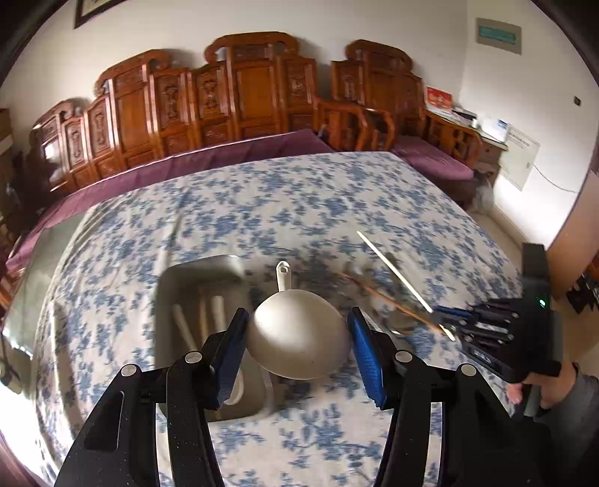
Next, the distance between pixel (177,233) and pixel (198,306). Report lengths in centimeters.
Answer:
approximately 19.2cm
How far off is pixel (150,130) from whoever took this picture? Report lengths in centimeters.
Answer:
approximately 93.6cm
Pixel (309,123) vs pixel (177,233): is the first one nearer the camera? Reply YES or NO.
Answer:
NO
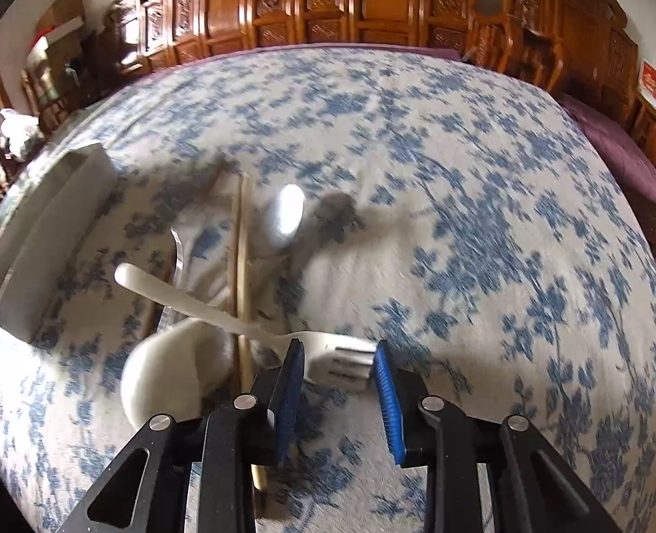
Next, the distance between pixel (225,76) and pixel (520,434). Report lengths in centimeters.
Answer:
approximately 56.3cm
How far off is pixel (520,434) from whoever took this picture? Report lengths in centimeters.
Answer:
approximately 5.6cm
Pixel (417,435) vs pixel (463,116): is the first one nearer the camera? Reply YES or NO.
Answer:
YES
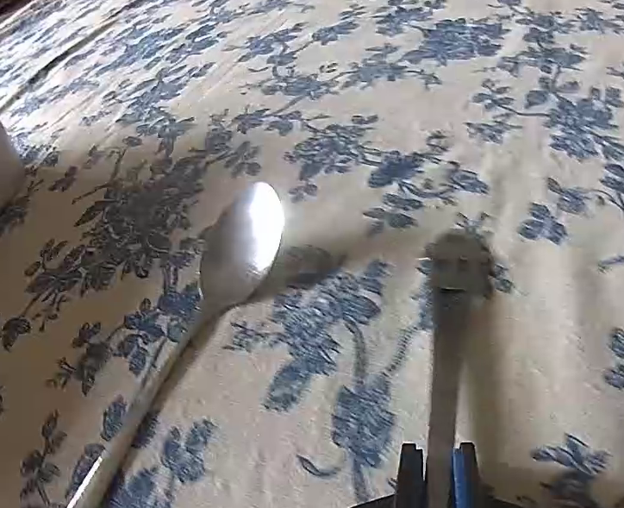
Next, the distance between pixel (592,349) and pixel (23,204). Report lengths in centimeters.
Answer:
approximately 27.3cm
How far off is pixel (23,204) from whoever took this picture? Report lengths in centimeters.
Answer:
approximately 25.7cm
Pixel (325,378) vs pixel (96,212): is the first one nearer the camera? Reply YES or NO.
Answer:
YES
